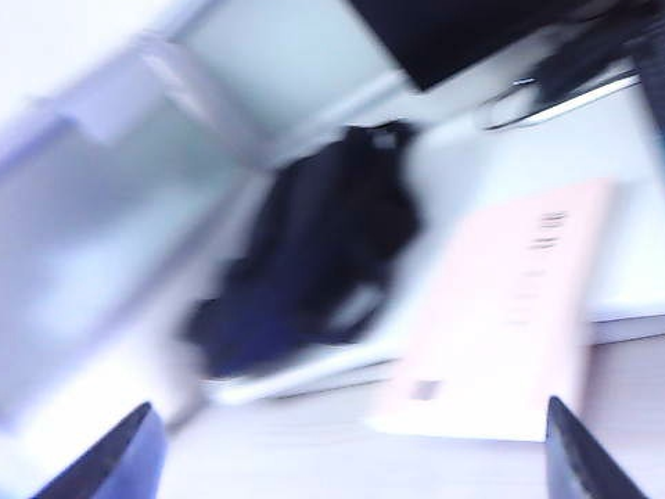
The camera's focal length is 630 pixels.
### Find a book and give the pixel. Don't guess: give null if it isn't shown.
[507, 312]

